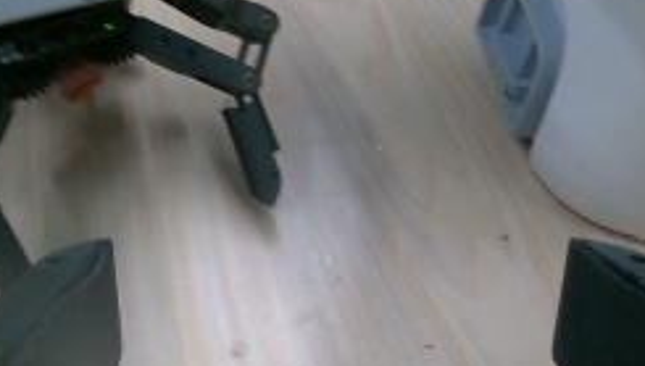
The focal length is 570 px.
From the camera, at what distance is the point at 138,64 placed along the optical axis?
0.287 m

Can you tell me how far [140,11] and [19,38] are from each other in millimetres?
145

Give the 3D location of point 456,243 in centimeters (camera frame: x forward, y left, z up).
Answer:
(22.4, -5.1, -2.4)

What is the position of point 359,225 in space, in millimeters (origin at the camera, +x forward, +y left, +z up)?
(230, -14, -17)

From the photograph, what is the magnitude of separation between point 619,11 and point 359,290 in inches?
4.73

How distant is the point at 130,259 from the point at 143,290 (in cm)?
1.6

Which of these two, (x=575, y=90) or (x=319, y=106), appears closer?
(x=575, y=90)

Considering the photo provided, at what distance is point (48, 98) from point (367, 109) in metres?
0.153

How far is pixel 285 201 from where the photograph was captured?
0.236 meters

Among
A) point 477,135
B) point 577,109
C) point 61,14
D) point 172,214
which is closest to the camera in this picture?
point 61,14

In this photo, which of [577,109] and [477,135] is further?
[477,135]

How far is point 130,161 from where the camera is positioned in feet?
0.818

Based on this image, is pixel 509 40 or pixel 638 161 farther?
pixel 509 40

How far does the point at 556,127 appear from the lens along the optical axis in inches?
8.51

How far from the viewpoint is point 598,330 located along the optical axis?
88mm

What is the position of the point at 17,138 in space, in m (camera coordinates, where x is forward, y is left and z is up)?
(0.259, 0.142, 0.021)

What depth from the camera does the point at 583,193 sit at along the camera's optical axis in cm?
22.1

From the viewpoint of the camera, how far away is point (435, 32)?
0.981 feet

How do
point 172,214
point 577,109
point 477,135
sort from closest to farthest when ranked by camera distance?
point 577,109
point 172,214
point 477,135

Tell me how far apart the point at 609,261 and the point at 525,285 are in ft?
0.434

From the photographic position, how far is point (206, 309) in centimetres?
20.7

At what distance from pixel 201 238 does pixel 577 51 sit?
14.9 centimetres

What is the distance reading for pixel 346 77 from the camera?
0.280m
